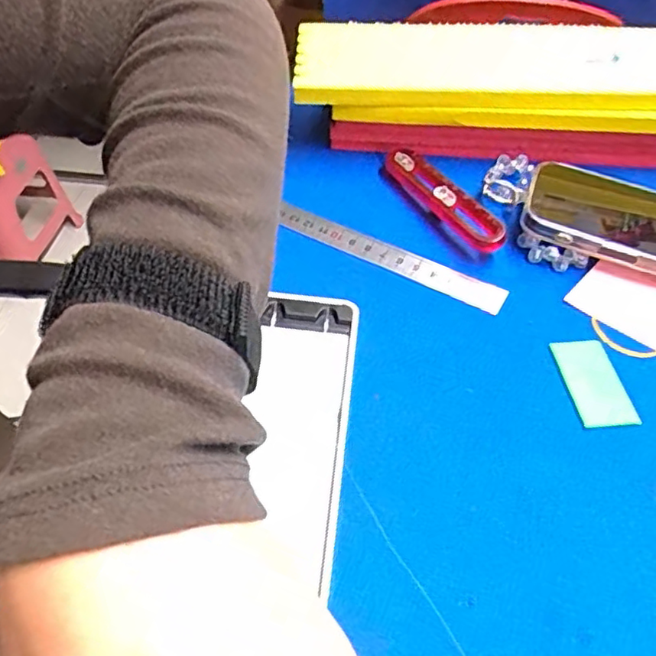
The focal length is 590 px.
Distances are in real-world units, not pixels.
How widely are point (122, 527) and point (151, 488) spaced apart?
1.1 cm

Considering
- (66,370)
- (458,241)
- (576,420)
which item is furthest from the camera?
(458,241)

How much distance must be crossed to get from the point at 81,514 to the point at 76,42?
0.173m

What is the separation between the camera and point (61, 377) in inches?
6.23

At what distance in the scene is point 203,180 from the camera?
0.197 meters

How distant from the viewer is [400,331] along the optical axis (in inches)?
11.70

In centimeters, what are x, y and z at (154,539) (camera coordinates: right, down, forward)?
(-4.2, 5.1, 14.1)

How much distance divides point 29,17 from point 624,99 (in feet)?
1.080

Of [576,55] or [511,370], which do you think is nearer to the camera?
[511,370]

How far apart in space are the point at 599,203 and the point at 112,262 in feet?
1.162

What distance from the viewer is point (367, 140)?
39.9 cm

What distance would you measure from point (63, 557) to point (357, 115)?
313mm

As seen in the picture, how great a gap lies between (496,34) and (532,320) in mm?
223

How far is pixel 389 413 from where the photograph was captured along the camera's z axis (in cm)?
26.7

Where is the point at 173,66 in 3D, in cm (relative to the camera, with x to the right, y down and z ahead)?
(-5.7, -9.6, 21.6)

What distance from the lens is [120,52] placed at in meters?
0.228

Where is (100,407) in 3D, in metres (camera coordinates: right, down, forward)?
(-0.059, 0.021, 0.153)

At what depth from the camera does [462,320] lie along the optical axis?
30.4 cm

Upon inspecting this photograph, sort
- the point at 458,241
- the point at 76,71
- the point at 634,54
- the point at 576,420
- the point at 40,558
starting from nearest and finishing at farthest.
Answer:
the point at 40,558 < the point at 76,71 < the point at 576,420 < the point at 458,241 < the point at 634,54

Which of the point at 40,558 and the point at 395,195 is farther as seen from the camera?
the point at 395,195

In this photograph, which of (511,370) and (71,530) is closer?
(71,530)

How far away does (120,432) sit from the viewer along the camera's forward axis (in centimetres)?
15.2

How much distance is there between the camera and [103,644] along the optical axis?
4.99 inches
